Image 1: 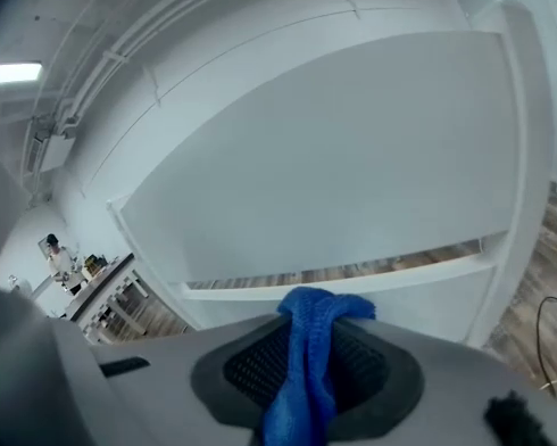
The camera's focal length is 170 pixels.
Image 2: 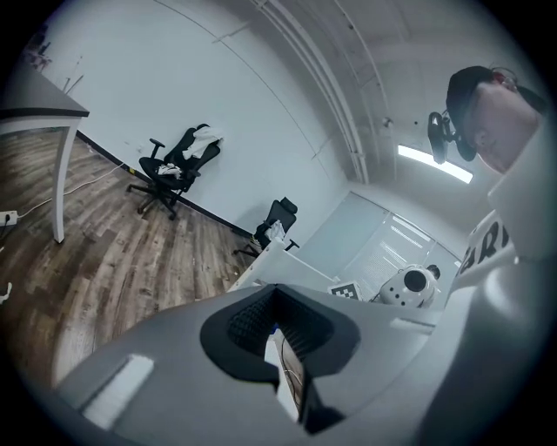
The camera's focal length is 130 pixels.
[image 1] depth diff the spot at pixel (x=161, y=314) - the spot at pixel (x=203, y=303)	1.56 m
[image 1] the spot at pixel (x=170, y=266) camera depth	0.16 m
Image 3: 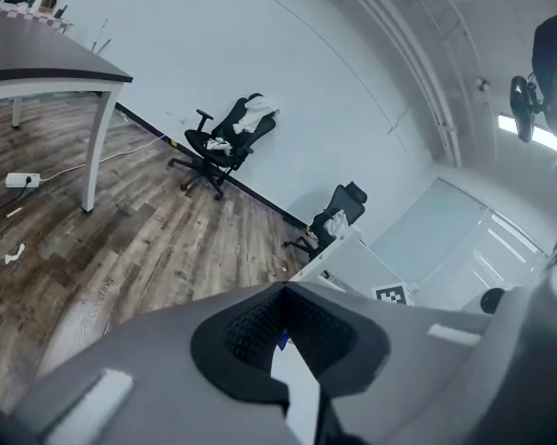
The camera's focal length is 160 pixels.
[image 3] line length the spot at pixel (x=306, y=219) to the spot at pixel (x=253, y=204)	0.96 m
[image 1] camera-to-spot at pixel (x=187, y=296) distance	0.20 m
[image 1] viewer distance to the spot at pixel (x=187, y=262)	0.15 m
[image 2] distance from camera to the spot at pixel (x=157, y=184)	1.18 m
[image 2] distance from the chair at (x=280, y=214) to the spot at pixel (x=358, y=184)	2.44 m
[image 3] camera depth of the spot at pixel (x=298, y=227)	2.63 m
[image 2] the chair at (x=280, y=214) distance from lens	2.15 m
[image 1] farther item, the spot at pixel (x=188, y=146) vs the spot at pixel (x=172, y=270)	the spot at pixel (x=172, y=270)
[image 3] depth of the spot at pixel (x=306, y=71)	1.42 m
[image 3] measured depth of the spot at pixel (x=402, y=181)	2.47 m
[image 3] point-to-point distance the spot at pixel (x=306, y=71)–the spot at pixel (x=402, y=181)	2.45 m
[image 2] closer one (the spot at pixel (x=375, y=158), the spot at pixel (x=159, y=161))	the spot at pixel (x=159, y=161)
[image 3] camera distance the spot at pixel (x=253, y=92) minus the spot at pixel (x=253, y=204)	-0.69 m
